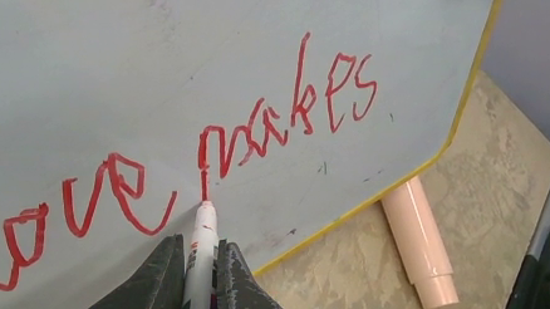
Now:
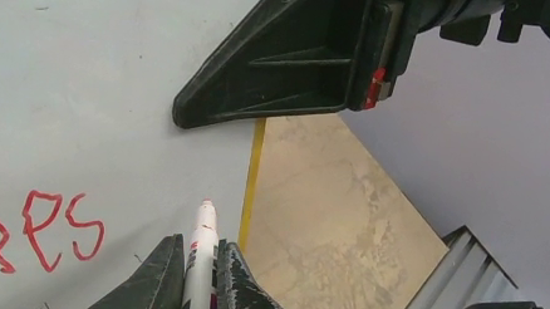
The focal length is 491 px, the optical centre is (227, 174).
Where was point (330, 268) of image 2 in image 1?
[472, 175]
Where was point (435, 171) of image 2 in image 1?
[542, 77]
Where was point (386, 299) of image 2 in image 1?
[524, 204]
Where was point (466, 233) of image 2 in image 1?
out of view
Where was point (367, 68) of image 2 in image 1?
moved
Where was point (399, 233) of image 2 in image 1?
[519, 140]
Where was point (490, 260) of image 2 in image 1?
out of view
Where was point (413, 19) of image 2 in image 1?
moved
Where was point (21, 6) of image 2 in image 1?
out of view
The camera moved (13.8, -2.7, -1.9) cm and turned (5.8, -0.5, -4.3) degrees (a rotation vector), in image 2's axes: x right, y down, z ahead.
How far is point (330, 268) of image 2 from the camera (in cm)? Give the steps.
Match in image 1: (472, 175)
Lens distortion: small
With the camera's turn undone = (472, 175) rotated by (-5.8, 0.5, 4.3) degrees = (477, 244)
Shift in x = 477 - 330 = 147 px
Pixels from centre = 477 - 227 = 250 px
Depth = (focal length * move right - pixels from centre * move ahead) / shift = (491 * 13.8 - 250 * (-1.9)) / 147 = (6775.8 - (-475)) / 147 = 7250.8 / 147 = 49.3 cm
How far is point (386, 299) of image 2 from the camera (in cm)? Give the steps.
Match in image 1: (524, 204)
Lens distortion: small
With the camera's turn undone = (524, 204) rotated by (-5.8, 0.5, 4.3) degrees = (529, 278)
Shift in x = 529 - 386 = 143 px
Pixels from centre = 529 - 227 = 302 px
Depth = (focal length * move right - pixels from centre * move ahead) / shift = (491 * 13.8 - 302 * (-1.9)) / 143 = (6775.8 - (-573.8)) / 143 = 7349.6 / 143 = 51.4 cm
